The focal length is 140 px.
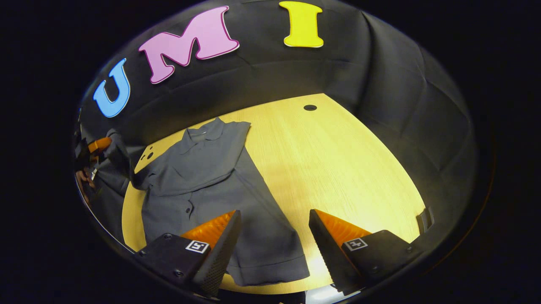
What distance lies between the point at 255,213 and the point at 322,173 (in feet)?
0.586

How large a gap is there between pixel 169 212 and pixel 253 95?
0.585 m

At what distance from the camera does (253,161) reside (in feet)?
1.189

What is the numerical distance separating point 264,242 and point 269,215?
6.3 centimetres

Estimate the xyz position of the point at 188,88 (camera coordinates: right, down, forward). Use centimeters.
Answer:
(-32.0, -29.5, 39.2)

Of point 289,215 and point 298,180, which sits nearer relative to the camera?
point 289,215

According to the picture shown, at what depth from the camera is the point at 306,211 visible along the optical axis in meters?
0.241

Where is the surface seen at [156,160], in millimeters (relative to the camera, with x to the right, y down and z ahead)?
(-528, 24, 454)

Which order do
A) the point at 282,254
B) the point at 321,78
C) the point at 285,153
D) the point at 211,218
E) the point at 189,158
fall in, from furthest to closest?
the point at 321,78 → the point at 189,158 → the point at 285,153 → the point at 211,218 → the point at 282,254

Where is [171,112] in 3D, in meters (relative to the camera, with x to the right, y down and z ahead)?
(-0.457, -0.223, 0.465)

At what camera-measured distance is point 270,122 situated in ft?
1.601

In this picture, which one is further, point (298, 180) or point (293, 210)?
point (298, 180)

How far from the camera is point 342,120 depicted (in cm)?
42.7

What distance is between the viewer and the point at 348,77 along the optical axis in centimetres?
48.5

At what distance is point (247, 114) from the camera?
560 mm

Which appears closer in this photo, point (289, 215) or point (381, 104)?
point (289, 215)

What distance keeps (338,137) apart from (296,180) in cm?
20.2

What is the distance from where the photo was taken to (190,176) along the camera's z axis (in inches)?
13.70

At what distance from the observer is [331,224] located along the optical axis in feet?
0.325

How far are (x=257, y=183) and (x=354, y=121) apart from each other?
1.341ft

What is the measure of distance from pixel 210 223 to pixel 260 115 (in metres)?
0.500

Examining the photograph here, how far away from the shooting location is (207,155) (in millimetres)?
410

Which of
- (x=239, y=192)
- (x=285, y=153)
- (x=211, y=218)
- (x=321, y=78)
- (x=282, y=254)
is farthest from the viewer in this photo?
(x=321, y=78)
